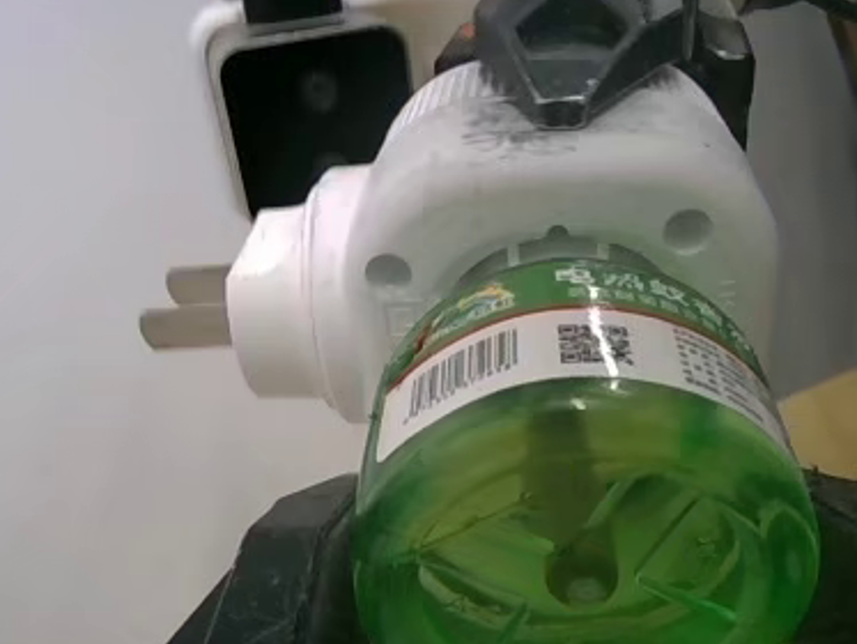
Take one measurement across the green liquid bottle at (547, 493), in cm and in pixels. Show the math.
Physical size ≈ 3.7 cm
Edge pixels: (359, 493), (805, 493)
Size in the image = 805 - 359 = 446 px
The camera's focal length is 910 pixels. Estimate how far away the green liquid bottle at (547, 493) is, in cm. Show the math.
Depth = focal length * physical size / size in the image = 910 * 3.7 / 446 = 7.5 cm
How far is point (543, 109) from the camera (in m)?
0.101
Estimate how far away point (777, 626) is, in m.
0.080
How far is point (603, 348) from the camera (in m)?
0.075
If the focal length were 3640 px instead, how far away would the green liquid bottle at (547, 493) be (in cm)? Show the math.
Depth = focal length * physical size / size in the image = 3640 * 3.7 / 446 = 30.2 cm
